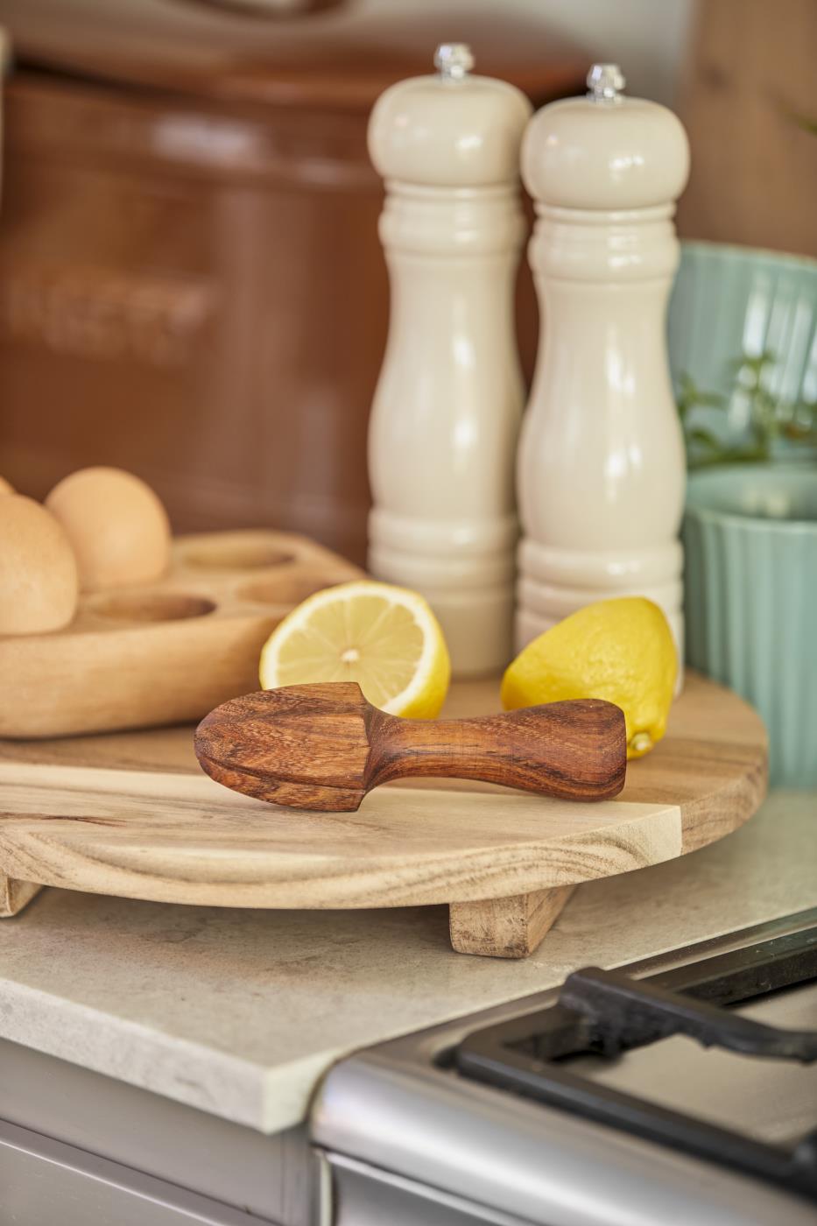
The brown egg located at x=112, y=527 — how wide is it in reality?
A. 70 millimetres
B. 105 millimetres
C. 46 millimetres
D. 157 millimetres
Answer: C. 46 millimetres
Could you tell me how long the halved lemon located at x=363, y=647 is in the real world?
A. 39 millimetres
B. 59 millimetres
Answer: B. 59 millimetres
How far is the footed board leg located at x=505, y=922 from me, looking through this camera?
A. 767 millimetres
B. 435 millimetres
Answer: A. 767 millimetres
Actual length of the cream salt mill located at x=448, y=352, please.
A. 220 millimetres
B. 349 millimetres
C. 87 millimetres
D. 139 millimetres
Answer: A. 220 millimetres
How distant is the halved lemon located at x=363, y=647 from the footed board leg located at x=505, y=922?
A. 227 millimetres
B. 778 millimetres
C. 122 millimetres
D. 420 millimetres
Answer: C. 122 millimetres
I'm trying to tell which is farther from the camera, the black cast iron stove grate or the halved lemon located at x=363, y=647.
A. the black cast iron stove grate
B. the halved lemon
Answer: B. the halved lemon
